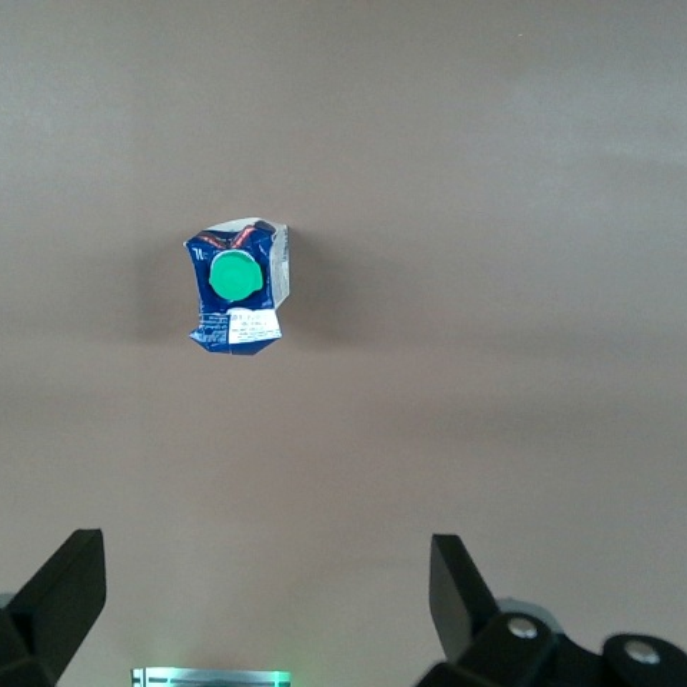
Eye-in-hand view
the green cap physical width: 33 millimetres.
